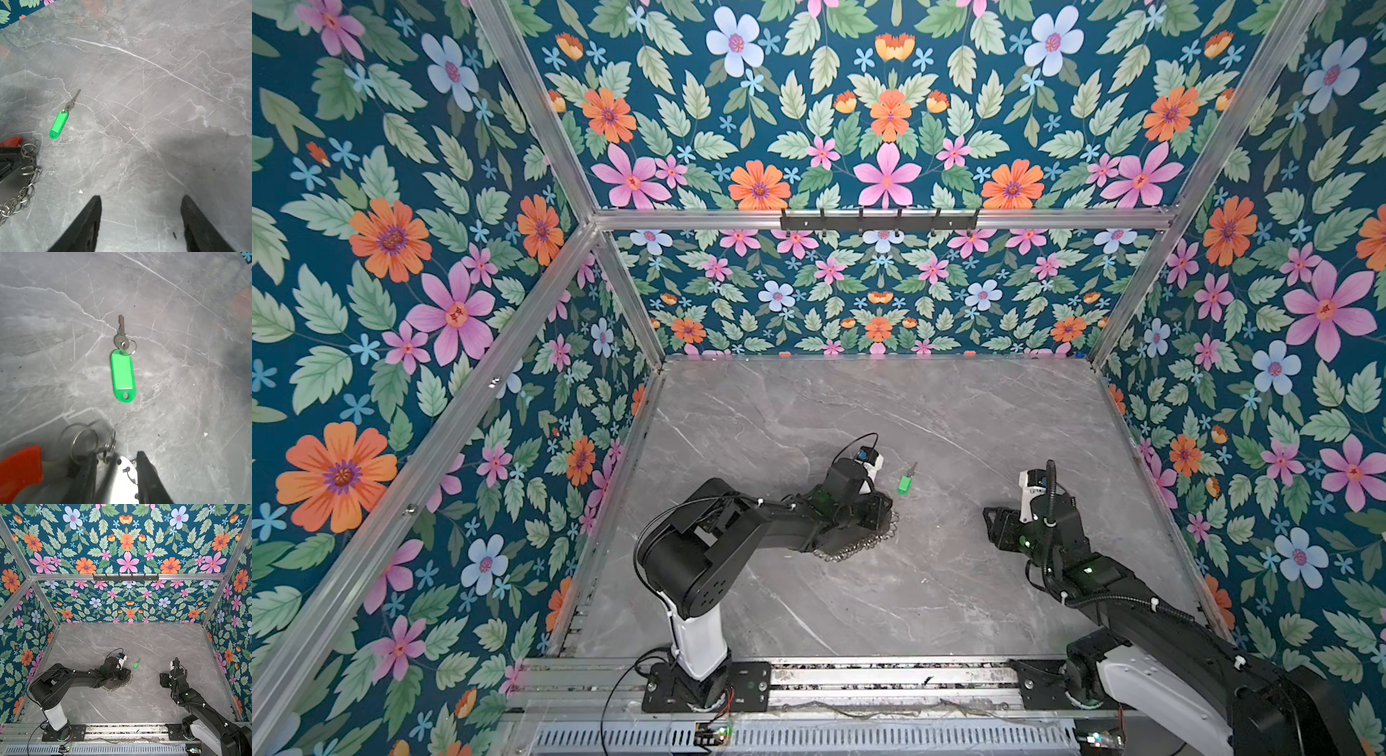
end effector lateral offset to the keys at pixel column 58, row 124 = Left by 13 cm
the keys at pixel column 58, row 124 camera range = 23 cm
